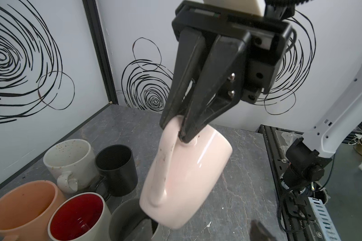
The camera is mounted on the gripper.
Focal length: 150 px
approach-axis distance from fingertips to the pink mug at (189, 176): 53 millimeters
